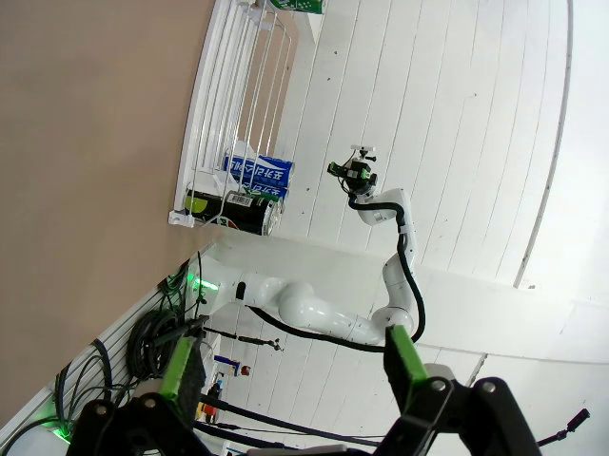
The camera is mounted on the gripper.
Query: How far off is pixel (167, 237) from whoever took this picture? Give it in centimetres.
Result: about 50.0cm
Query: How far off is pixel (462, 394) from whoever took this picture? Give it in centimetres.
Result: about 11.8cm
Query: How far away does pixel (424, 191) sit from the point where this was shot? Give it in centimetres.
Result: about 207.0cm
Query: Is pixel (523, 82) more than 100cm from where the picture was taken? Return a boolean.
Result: true
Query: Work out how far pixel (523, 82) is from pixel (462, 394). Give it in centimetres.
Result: about 246.0cm
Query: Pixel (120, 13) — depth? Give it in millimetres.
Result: about 239mm
